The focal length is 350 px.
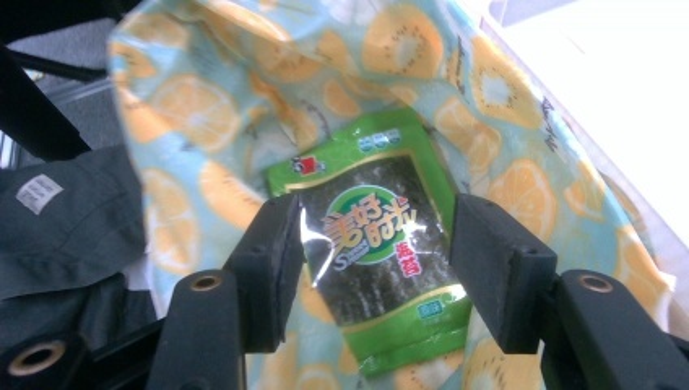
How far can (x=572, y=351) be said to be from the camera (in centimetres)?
6.3

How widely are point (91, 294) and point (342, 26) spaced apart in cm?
26.9

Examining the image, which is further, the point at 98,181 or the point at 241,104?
the point at 98,181

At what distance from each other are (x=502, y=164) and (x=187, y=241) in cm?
14.7

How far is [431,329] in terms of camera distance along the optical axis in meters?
0.18

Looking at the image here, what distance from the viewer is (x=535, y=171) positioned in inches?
5.93

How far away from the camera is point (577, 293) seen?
62 millimetres

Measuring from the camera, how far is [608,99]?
245 millimetres

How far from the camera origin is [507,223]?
8.3 cm

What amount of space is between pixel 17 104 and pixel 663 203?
0.56 meters

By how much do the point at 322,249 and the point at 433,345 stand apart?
78mm

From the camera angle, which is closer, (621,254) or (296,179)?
(621,254)

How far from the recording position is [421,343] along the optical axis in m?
0.18

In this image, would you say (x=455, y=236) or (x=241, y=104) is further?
(x=241, y=104)

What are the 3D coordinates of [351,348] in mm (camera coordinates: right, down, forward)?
(5, 77, 178)

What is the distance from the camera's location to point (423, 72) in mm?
190

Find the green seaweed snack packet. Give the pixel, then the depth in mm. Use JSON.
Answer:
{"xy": [382, 244], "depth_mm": 201}

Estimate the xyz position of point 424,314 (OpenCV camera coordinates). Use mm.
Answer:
(42, 61, 182)
